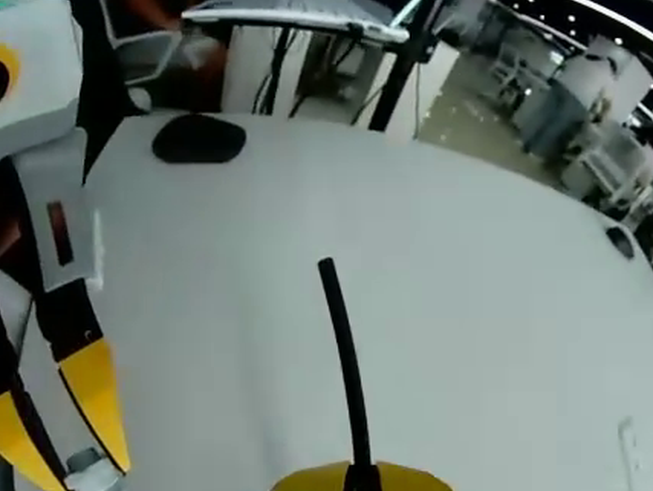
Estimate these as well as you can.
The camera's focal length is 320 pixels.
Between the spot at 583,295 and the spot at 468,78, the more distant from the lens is the spot at 468,78.
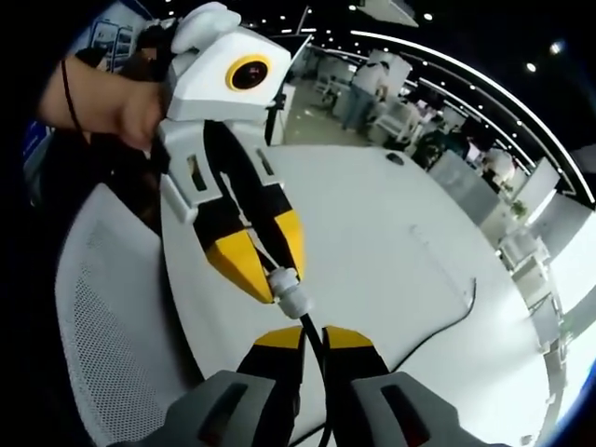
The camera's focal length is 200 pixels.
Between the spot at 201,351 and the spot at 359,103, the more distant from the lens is the spot at 359,103.
